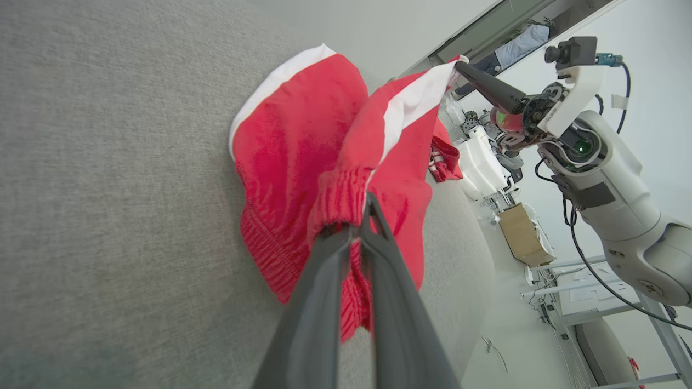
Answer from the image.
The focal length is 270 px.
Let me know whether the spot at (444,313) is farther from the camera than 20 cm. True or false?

True

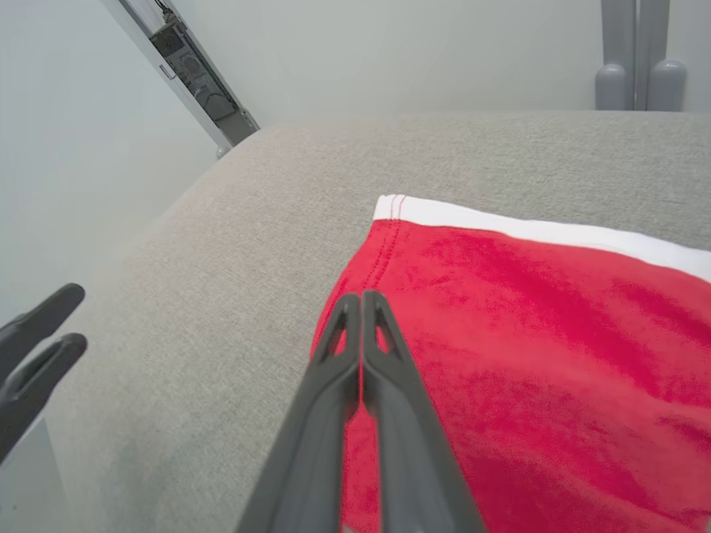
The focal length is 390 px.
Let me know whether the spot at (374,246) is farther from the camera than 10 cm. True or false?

True

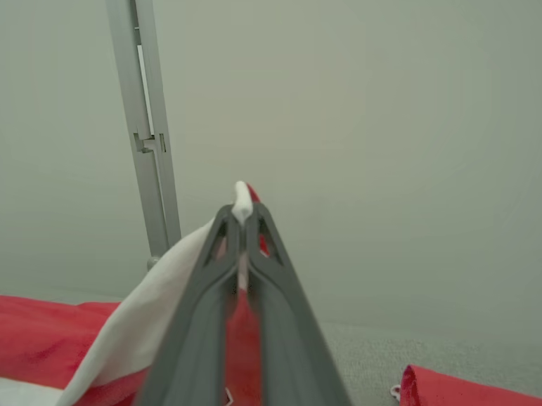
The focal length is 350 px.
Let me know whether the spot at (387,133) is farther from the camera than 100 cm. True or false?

False

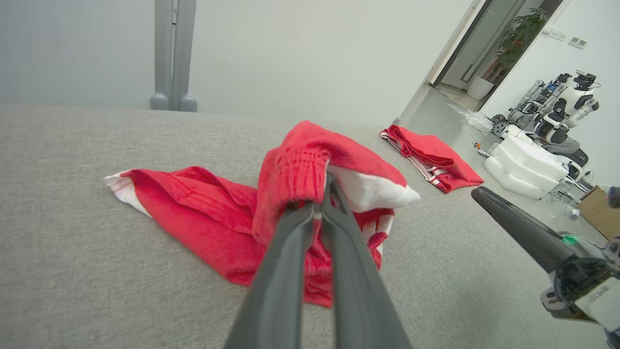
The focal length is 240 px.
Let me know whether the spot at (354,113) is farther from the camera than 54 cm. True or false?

True

